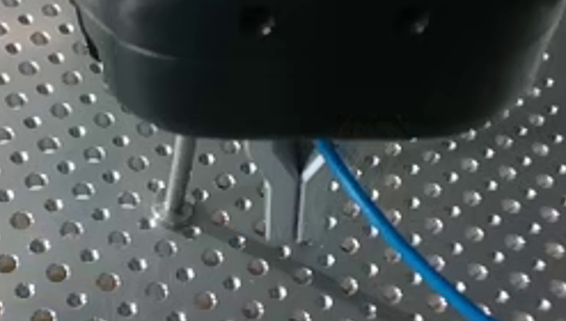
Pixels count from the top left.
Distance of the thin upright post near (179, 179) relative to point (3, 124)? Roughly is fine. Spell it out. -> ninety-two millimetres
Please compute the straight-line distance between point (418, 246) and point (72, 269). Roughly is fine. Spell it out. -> one hundred fifty-four millimetres
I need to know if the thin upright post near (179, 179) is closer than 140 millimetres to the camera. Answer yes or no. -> no
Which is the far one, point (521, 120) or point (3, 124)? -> point (521, 120)
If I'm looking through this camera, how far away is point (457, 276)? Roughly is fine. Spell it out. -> three hundred seventeen millimetres
